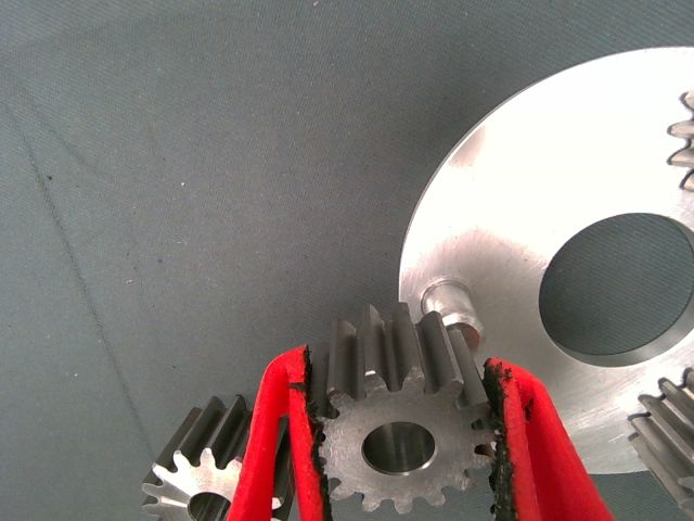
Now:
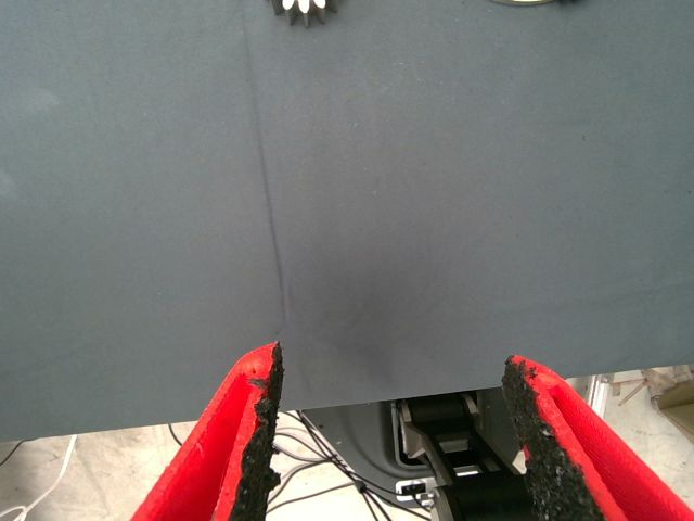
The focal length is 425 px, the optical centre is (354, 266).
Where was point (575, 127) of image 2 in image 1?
out of view
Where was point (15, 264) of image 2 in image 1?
out of view
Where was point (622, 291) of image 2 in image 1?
out of view
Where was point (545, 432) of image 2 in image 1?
on the gripper
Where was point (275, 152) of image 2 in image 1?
out of view
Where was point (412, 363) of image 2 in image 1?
out of view
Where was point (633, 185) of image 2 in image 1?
out of view
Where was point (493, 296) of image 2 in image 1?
out of view
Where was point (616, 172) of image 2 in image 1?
out of view
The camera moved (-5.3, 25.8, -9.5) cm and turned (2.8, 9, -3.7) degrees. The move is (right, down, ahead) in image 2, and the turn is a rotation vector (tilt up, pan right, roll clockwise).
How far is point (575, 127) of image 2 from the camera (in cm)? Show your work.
In image 1: out of view, so can't triangulate
Estimated depth ~ 28.9 cm
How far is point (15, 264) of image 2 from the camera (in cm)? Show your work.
In image 1: out of view, so can't triangulate
Estimated depth ~ 29.6 cm
